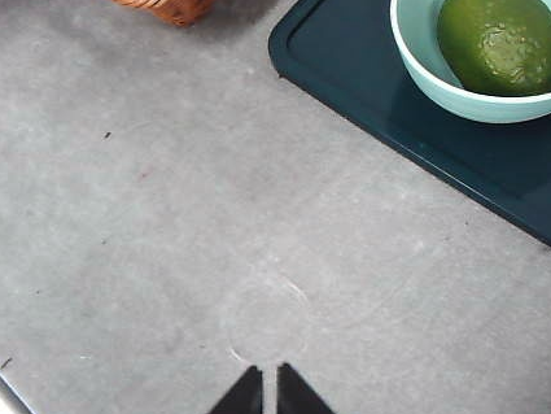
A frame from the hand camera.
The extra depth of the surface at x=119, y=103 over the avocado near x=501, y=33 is 0.10 metres.
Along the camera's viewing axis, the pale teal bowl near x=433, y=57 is 0.34 metres out.
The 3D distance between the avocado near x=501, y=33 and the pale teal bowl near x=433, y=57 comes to 0.04 metres.
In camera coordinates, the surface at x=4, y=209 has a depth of 0.39 metres.
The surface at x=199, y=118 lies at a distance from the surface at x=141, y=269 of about 0.11 metres.
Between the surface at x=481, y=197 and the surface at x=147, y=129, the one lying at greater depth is the surface at x=147, y=129.
